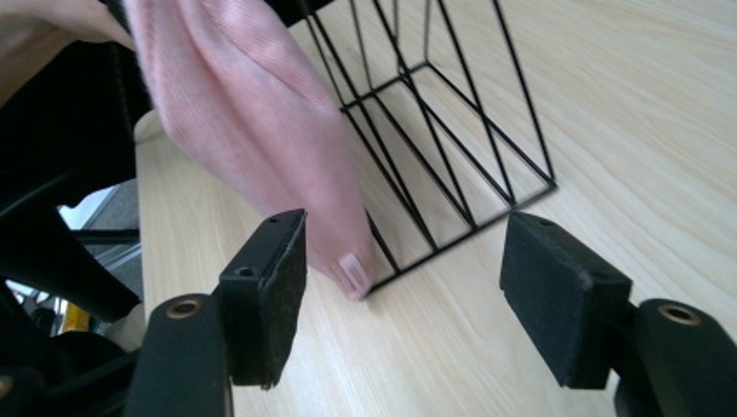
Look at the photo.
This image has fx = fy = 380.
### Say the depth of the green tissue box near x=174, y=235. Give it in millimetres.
Can't see any green tissue box

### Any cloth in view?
Yes

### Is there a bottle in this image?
No

